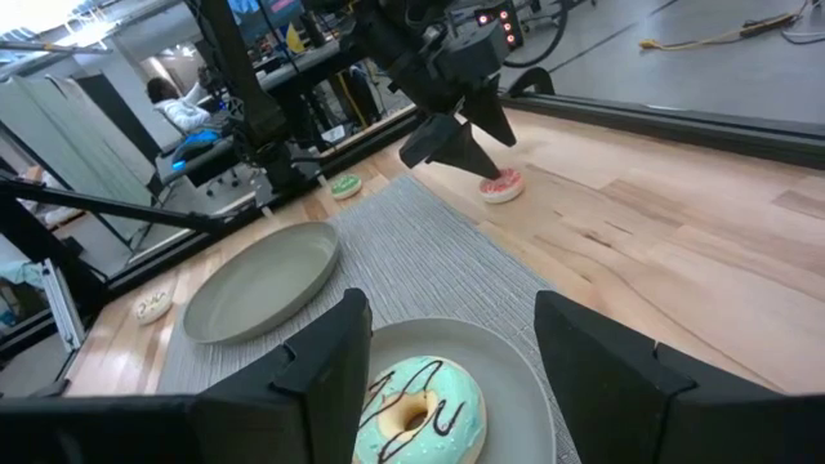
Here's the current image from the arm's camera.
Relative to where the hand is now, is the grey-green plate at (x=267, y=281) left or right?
left
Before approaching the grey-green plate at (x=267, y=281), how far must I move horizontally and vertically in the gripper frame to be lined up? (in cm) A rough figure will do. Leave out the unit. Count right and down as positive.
[-18, 17]
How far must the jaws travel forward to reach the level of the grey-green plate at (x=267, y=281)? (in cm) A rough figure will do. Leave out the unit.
35
